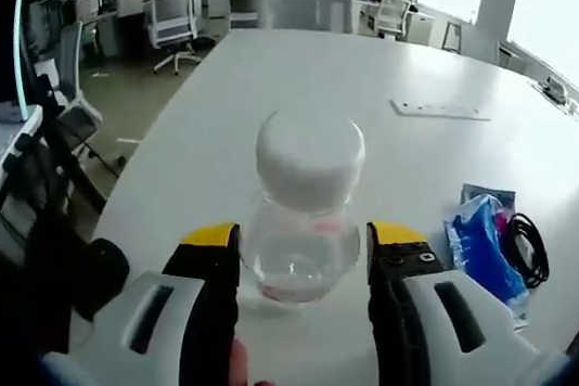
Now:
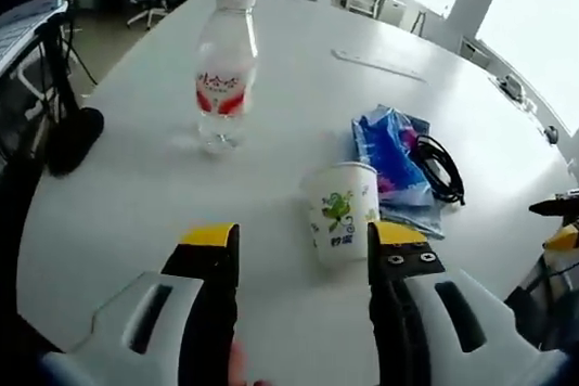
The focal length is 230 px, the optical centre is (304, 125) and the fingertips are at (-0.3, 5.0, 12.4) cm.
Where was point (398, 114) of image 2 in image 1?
[491, 200]
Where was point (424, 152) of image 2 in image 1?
[512, 230]
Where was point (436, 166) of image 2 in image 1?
[524, 244]
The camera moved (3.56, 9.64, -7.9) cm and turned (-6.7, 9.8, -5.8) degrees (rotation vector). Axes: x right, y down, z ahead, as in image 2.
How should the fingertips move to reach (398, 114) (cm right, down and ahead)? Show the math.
Match in image 1: (491, 200)
Lens distortion: too large to triangulate
Depth by eye ≈ 31.1 cm
Right of the camera ≈ 13.6 cm
Down from the camera ≈ -1.6 cm
Offset = (right, down, depth) − fingertips = (13.6, -1.6, 31.1) − (-0.3, 5.0, 12.4) = (13.9, -6.6, 18.7) cm
If I closed now, would that point be between the fingertips? no
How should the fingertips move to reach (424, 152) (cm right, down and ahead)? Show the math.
Match in image 1: (512, 230)
Lens distortion: too large to triangulate
Depth by eye ≈ 31.3 cm
Right of the camera ≈ 18.3 cm
Down from the camera ≈ 4.1 cm
Offset = (right, down, depth) − fingertips = (18.3, 4.1, 31.3) − (-0.3, 5.0, 12.4) = (18.6, -0.9, 18.9) cm
If I closed now, would that point be between the fingertips? no
